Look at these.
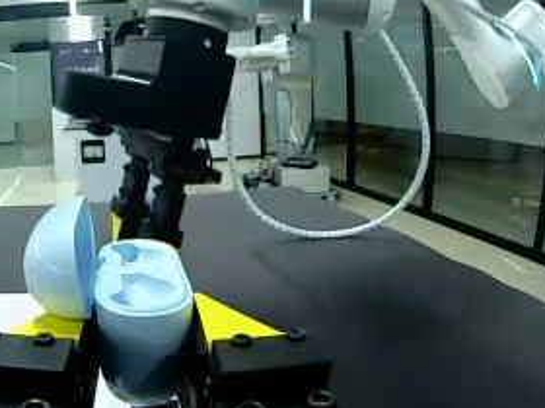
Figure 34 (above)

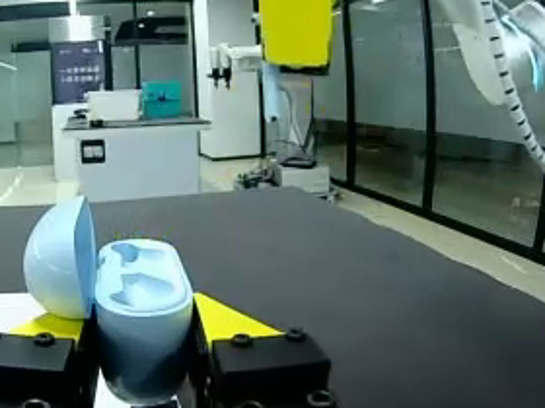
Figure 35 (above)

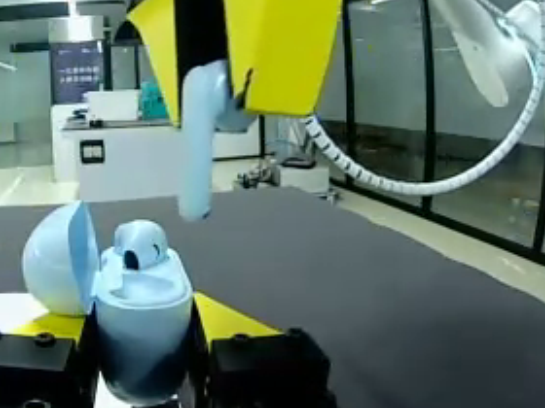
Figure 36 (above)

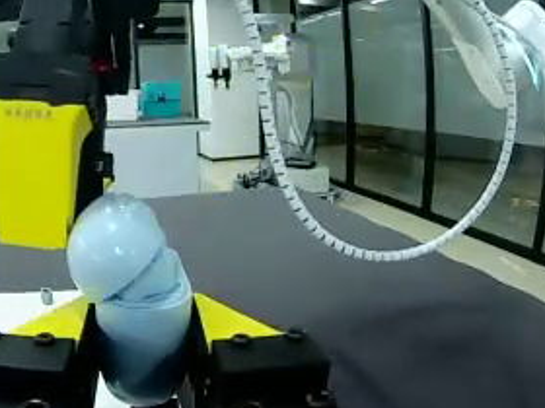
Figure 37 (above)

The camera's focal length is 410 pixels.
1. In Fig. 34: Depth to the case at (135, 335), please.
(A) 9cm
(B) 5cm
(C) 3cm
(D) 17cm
A
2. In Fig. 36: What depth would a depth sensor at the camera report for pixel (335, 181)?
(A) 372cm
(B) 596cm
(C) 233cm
A
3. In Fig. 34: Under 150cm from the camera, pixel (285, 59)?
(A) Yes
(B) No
B
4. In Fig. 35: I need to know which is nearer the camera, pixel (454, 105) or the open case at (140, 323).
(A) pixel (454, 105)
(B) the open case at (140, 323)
B
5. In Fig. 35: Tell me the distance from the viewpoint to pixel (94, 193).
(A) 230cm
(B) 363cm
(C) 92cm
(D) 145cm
A
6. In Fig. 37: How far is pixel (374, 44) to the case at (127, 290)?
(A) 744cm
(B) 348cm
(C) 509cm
B
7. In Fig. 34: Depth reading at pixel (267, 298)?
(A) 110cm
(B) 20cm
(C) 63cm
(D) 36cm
D
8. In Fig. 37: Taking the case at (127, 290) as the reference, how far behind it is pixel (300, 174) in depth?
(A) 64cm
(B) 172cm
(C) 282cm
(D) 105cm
C
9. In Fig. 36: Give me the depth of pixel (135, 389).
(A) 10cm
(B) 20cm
A
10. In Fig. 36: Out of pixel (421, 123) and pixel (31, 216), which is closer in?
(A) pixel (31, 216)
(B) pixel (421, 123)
A
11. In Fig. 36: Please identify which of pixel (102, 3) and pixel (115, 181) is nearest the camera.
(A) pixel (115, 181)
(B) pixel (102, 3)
A
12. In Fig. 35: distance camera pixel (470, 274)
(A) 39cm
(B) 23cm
A
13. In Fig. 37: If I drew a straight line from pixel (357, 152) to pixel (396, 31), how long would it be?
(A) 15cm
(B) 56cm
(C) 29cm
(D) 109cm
D
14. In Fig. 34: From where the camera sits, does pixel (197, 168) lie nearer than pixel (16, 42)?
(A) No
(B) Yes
B
